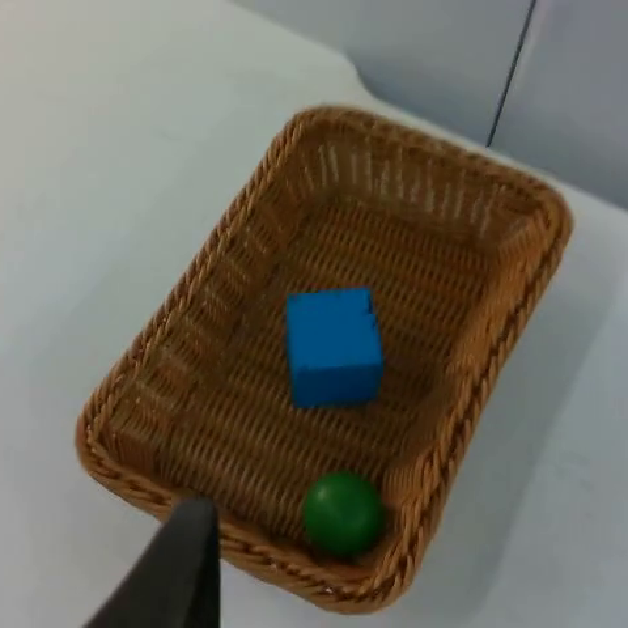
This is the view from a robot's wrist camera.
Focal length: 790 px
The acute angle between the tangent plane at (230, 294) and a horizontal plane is 69 degrees.
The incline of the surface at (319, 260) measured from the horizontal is 1 degree.
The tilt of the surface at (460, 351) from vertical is 22 degrees.
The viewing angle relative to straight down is 31 degrees.
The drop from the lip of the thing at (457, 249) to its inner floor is 5.4 centimeters.
